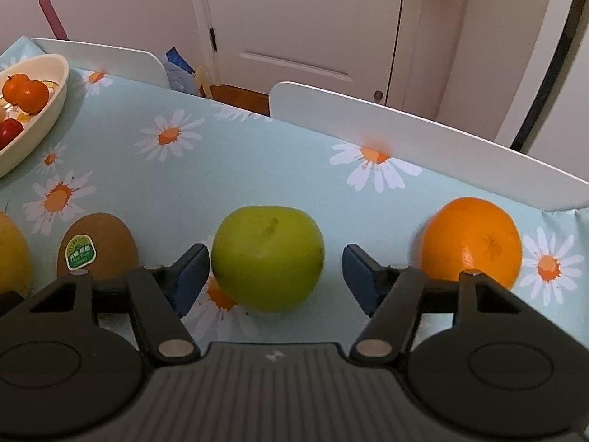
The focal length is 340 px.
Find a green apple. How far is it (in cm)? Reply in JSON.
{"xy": [267, 252], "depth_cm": 12.0}
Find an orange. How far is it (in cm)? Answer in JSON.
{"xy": [470, 232], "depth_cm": 13.7}
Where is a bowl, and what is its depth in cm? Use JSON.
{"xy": [51, 69], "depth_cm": 31.1}
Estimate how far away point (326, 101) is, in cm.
21.9
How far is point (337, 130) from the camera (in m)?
0.229
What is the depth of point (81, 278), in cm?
7.9
